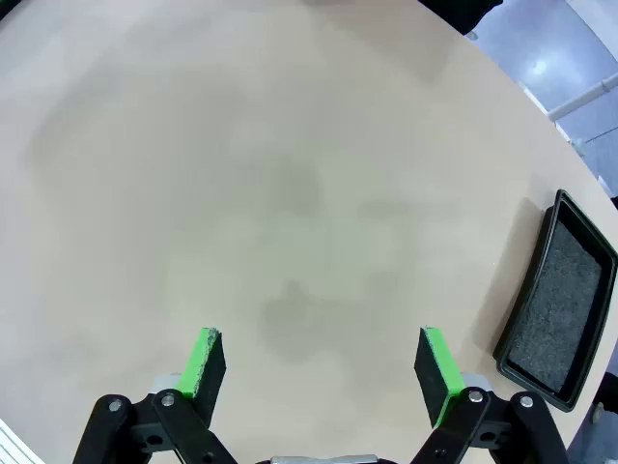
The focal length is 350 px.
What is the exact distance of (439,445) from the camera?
0.237 ft

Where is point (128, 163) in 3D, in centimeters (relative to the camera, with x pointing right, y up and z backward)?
(-13.9, 5.7, -23.7)

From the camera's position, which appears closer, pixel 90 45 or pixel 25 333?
pixel 25 333

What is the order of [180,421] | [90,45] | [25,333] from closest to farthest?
[180,421], [25,333], [90,45]

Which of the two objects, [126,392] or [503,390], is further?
[503,390]

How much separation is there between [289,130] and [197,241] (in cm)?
10.9

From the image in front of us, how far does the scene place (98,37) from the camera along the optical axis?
24.6cm

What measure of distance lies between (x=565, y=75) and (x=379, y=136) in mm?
1617

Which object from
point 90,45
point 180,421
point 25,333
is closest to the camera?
point 180,421

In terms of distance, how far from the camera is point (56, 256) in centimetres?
21.7

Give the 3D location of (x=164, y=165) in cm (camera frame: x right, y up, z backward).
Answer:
(-11.0, 5.5, -24.2)

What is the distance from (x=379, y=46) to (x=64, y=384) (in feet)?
1.307

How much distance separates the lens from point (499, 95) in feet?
1.017

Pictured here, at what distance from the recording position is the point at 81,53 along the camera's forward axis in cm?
24.1

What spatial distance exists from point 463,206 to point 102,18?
386 mm

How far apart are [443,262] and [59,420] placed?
34.1cm

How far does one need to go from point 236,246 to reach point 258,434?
5.51 inches

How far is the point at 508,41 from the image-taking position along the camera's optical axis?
45.47 inches

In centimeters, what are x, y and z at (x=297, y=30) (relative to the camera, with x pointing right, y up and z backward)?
(-1.2, 19.0, -27.9)

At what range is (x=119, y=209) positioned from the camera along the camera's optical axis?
0.760ft

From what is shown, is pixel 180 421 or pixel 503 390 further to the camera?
pixel 503 390

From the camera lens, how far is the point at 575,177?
31.7 cm

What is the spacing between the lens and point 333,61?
0.279 metres
